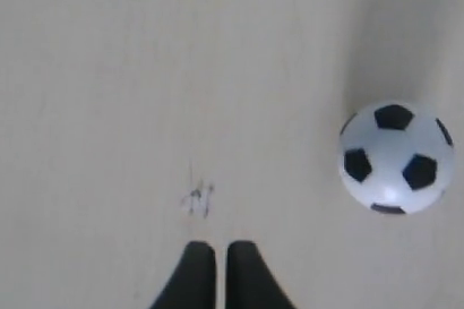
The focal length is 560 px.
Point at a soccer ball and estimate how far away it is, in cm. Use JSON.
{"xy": [395, 147], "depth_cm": 16.2}
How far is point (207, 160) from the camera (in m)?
0.187
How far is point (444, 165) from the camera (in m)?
0.164
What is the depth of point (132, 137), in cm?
18.2
